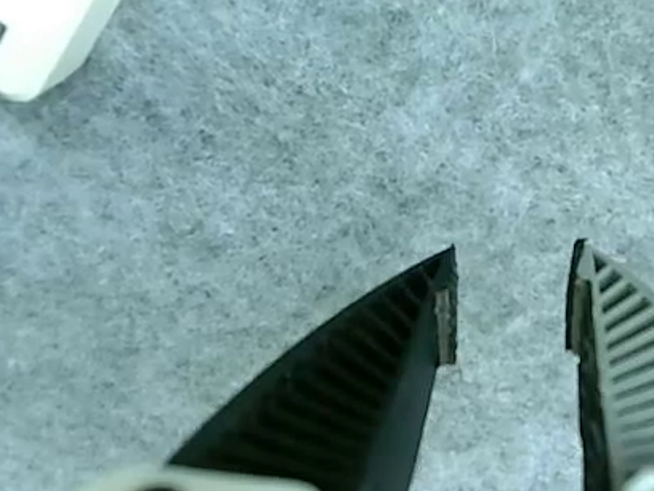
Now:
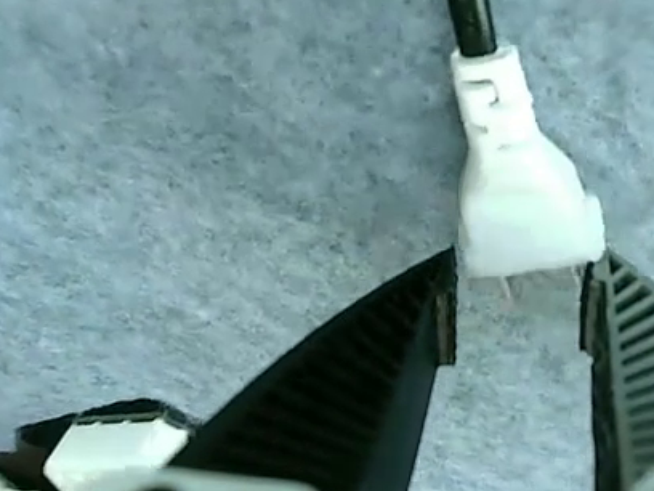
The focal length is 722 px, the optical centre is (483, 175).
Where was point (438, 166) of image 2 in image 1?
hidden
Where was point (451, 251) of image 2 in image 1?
on the gripper
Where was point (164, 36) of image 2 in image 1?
[65, 354]
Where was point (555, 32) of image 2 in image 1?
hidden
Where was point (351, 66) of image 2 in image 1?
[211, 378]
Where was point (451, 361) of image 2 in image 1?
on the gripper
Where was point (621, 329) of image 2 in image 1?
on the gripper
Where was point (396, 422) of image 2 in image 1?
on the gripper
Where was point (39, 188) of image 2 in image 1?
out of view
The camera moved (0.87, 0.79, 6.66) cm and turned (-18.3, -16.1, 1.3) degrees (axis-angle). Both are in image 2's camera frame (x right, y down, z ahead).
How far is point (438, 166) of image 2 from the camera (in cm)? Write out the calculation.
In image 1: hidden, so can't triangulate
Depth ~ 12.3 cm
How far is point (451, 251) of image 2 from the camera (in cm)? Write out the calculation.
In image 1: it moves with the camera, so can't triangulate
Depth ~ 13.2 cm
